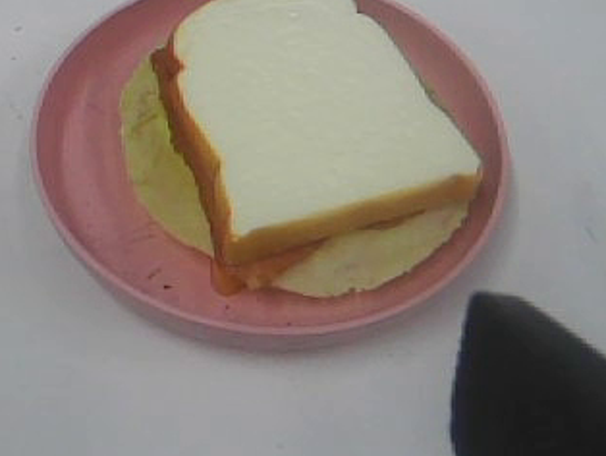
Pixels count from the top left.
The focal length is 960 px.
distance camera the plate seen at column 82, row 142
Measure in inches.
17.5
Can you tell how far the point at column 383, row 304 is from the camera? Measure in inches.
15.9
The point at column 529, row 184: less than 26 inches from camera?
Yes
